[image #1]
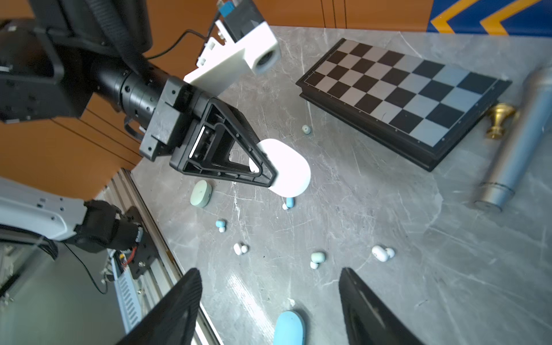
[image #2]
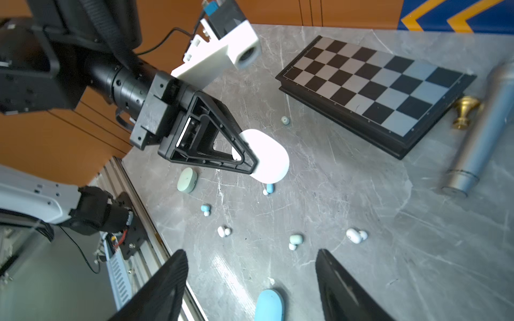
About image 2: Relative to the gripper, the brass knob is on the right.
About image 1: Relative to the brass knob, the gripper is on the left.
